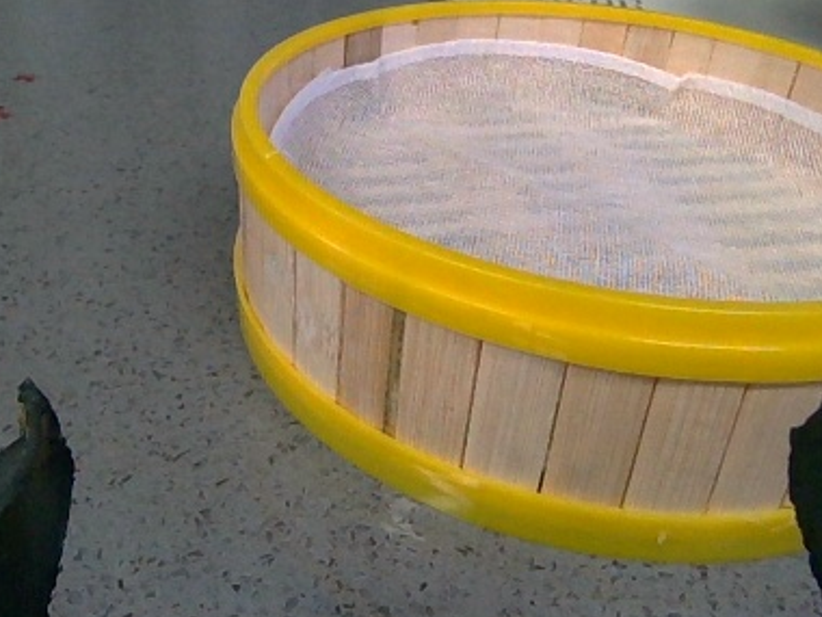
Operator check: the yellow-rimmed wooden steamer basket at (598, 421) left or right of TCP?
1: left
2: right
2: right

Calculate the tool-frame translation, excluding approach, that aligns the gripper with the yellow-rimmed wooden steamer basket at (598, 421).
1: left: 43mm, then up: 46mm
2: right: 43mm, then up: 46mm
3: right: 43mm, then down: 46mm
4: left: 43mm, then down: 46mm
3: right: 43mm, then down: 46mm

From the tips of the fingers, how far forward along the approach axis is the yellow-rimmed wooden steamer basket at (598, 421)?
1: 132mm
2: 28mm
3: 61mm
3: 61mm

